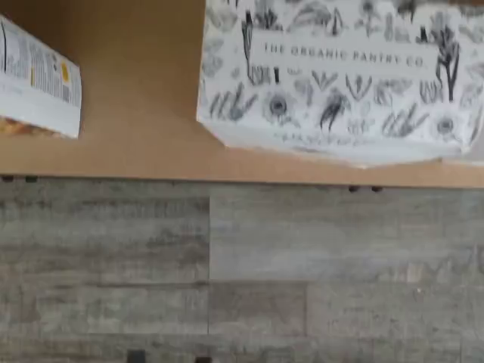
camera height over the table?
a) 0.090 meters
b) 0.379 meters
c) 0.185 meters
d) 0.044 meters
b)

